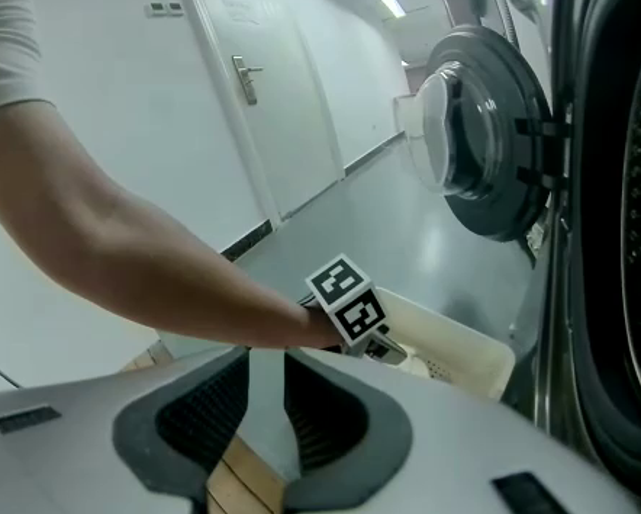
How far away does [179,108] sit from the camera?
0.784 meters

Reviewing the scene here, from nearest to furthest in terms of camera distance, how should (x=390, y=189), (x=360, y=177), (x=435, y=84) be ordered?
1. (x=435, y=84)
2. (x=390, y=189)
3. (x=360, y=177)

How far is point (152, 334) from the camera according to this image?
841mm

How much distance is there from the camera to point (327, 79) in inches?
71.24

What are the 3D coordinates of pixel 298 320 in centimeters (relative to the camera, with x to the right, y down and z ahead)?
(-2.5, 7.6, 25.9)

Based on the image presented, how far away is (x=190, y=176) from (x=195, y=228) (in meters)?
0.273

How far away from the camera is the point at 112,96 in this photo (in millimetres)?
511

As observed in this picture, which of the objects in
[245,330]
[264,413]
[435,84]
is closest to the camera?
[245,330]

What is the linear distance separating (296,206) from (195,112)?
3.159 ft

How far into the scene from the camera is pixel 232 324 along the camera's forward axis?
0.201 meters

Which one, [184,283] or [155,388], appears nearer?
[155,388]

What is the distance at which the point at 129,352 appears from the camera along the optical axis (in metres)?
0.744

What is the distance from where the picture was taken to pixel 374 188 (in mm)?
1733

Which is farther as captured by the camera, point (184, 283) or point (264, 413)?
point (264, 413)

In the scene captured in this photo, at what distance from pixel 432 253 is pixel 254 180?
1052 mm

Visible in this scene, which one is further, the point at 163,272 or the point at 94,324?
the point at 94,324

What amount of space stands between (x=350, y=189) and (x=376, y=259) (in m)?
1.015

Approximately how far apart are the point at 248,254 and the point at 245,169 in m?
0.526

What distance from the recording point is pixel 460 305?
67.0 centimetres

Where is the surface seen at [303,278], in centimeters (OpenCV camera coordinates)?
(-7.1, 9.2, 95.5)

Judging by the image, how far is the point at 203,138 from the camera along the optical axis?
0.934 meters

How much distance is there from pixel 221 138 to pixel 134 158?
49.8cm

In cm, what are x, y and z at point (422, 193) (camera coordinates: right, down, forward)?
(70.8, -41.4, 144.7)
